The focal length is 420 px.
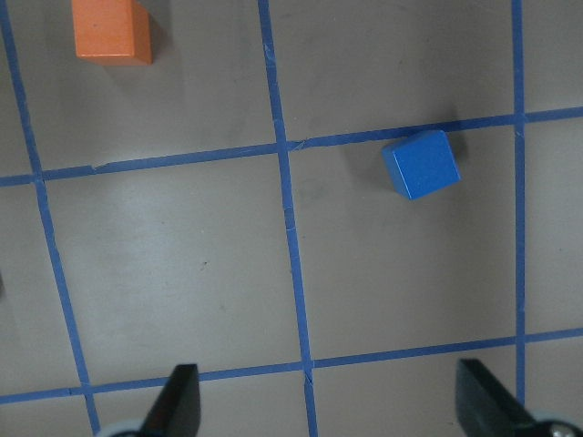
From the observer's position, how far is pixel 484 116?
0.419 m

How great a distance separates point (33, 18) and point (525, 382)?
0.635m

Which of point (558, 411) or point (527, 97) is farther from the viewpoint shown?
point (558, 411)

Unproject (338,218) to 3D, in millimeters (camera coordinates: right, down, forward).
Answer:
(46, -1, 437)

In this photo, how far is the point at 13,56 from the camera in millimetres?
400

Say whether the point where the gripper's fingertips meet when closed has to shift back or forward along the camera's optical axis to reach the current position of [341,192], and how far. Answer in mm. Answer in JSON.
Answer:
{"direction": "forward", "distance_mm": 272}

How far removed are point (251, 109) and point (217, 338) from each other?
0.245 metres

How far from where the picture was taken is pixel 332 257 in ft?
1.460

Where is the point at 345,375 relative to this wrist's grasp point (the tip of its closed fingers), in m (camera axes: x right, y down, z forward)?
(0.047, 0.118, 0.312)

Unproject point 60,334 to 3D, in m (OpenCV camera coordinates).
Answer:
(-0.251, 0.125, 0.456)

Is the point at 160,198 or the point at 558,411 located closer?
the point at 160,198

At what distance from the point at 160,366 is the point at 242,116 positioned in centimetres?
28.5

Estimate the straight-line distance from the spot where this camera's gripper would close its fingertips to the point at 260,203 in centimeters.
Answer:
28.6

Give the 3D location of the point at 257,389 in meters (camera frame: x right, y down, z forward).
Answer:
(-0.040, 0.191, 0.474)

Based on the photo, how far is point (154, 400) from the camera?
1.554 ft

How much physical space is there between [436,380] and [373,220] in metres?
0.199

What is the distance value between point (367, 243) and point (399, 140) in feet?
0.359

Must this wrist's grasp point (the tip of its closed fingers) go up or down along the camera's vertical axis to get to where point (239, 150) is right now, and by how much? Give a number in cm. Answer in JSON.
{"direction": "up", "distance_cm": 12.5}

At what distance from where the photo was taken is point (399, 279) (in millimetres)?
451

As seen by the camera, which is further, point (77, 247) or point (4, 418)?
point (4, 418)

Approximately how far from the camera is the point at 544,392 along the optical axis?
481 mm

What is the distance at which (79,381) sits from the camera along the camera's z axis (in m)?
0.467

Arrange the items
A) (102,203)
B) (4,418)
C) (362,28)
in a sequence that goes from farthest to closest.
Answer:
1. (4,418)
2. (102,203)
3. (362,28)

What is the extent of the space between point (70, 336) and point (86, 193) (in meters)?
0.159

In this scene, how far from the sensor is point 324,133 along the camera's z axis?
42.0 centimetres

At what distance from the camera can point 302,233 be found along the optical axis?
0.439 m

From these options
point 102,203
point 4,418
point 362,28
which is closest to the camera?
point 362,28
